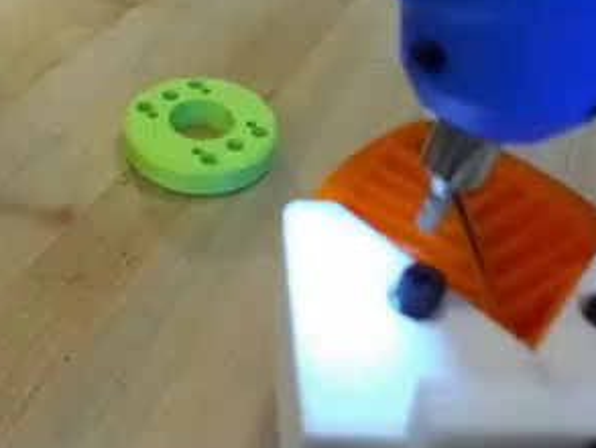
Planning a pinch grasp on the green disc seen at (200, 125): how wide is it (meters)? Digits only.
0.084
